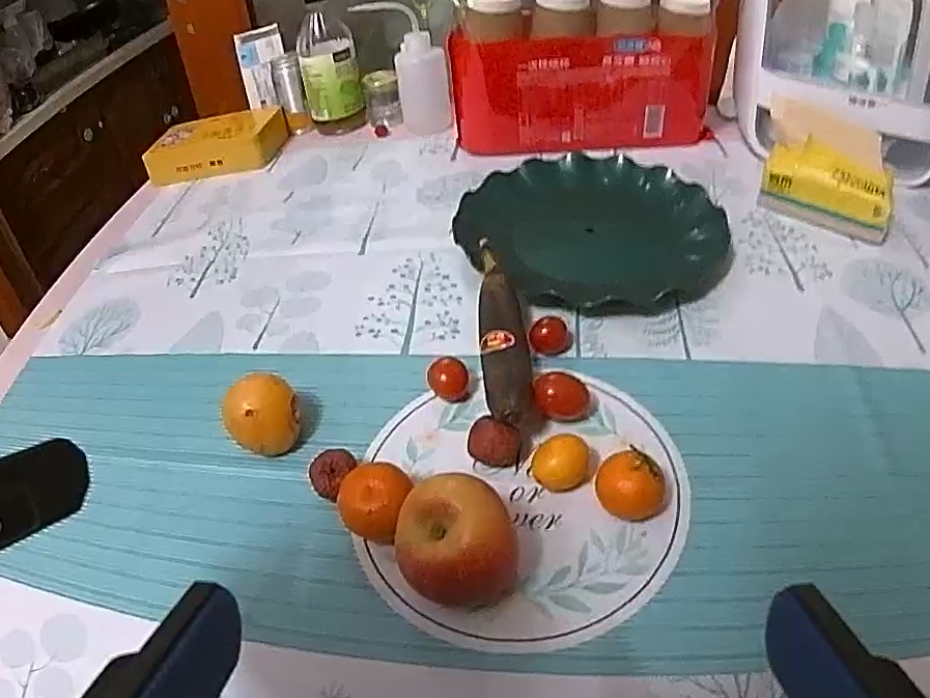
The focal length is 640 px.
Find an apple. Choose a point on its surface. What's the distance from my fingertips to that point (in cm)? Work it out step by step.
Where the fingertips would meet: pixel (508, 578), depth ≈ 12.9 cm
Apple: pixel (457, 539), depth ≈ 29.9 cm
Ahead = object depth - fingertip depth = 29.9 - 12.9 = 17.0 cm
Right of the fingertips ≈ -2.3 cm
Down from the fingertips ≈ 2.9 cm
Straight-line distance = sqrt(ahead^2 + right^2 + down^2) = sqrt(17.0^2 + (-2.3)^2 + 2.9^2) = 17.4 cm
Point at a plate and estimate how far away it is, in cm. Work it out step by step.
Location: (590, 234)
Edge pixels: (452, 227), (730, 236)
Size in the image = sqrt((730 - 452)^2 + (236 - 227)^2) = 278 px
True size ≈ 24.1 cm
Depth = focal length * true size / size in the image = 640 * 24.1 / 278 = 55.5 cm
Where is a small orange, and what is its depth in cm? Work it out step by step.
Location: (376, 487)
Edge pixels: (357, 536), (384, 463)
Size in the image = sqrt((384 - 357)^2 + (536 - 463)^2) = 78 px
True size ≈ 4.3 cm
Depth = focal length * true size / size in the image = 640 * 4.3 / 78 = 35.3 cm
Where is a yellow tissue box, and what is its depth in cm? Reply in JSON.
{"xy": [238, 141], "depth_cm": 68.4}
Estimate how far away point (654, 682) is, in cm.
29.1
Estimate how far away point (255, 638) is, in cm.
31.8
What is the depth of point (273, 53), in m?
0.735
